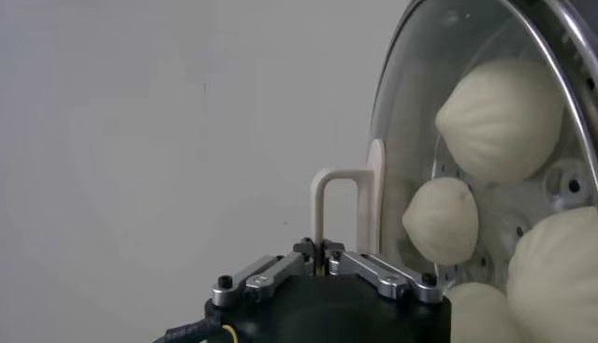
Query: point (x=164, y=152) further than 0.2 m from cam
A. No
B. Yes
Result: B
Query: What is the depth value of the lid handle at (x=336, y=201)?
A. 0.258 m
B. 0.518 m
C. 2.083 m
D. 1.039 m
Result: B
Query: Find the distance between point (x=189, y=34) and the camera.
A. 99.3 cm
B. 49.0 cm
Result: B
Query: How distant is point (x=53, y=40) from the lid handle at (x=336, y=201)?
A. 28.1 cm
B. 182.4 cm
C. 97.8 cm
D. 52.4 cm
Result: D
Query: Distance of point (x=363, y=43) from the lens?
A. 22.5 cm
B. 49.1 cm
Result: B
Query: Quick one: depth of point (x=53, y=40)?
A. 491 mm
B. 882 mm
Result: A
